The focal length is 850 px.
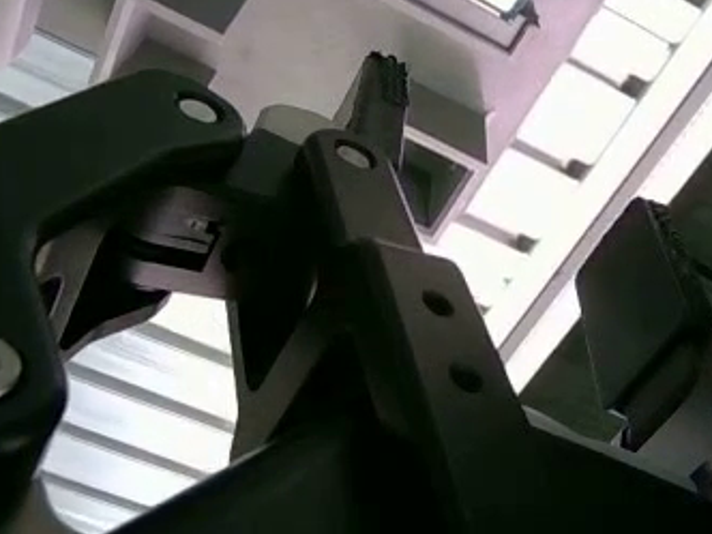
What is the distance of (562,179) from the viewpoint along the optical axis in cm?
33.0

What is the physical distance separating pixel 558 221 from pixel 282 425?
0.858 feet

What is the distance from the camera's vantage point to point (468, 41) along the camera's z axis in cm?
28.2

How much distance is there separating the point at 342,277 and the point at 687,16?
245 millimetres

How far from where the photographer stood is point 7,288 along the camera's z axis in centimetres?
7.5

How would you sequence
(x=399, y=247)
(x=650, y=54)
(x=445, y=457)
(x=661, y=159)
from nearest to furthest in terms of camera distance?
(x=445, y=457) < (x=399, y=247) < (x=650, y=54) < (x=661, y=159)

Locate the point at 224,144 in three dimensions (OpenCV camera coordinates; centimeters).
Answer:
(-1.6, -1.5, 10.8)

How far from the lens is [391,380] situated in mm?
81

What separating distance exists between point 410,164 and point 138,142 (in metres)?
0.23

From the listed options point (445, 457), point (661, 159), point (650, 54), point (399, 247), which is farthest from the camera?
point (661, 159)

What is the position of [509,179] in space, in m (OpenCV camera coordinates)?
(0.061, -0.035, 0.332)

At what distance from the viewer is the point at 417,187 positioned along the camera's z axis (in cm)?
31.6

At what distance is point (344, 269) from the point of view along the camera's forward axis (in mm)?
94

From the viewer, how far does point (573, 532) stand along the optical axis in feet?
0.23

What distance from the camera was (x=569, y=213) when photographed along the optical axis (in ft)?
1.11

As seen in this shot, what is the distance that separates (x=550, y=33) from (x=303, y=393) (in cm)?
22.8

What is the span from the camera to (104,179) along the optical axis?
0.303 feet

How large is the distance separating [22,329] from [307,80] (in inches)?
9.77

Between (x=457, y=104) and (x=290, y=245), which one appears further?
(x=457, y=104)

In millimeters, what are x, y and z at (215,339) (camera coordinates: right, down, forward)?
(-63, 33, 395)

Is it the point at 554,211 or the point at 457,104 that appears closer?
the point at 457,104

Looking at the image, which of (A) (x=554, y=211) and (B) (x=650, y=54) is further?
(A) (x=554, y=211)
